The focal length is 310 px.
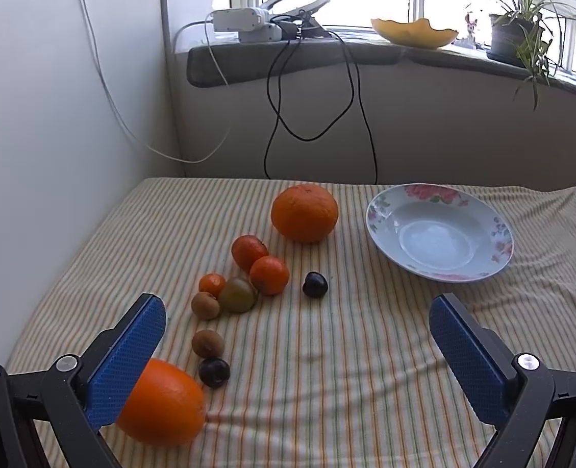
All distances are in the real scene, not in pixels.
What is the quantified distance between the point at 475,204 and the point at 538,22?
434 mm

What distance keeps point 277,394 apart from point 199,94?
0.548m

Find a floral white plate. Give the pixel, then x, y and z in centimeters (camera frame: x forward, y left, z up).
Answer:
[498,243], at (29.3, -23.4, -1.6)

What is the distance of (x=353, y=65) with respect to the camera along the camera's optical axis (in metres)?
0.493

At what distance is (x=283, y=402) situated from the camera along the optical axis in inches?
8.09

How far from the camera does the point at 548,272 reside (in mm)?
274

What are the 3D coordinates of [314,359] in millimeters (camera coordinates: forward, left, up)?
(234, -20, -100)

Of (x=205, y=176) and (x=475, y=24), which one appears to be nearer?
(x=205, y=176)

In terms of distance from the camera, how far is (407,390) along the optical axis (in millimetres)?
204

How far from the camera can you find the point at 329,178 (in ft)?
2.116

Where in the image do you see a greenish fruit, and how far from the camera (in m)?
(238, 295), 0.272 m

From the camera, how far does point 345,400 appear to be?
0.666 ft

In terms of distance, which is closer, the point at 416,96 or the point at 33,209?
the point at 33,209

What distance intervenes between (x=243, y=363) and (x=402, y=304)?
15.2 cm

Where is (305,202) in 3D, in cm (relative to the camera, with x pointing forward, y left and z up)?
(32.1, -1.8, 3.2)

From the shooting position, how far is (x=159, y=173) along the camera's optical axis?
557mm

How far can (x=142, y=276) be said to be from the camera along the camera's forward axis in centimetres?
31.3

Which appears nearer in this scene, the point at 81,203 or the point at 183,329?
the point at 183,329

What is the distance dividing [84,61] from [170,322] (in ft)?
1.145
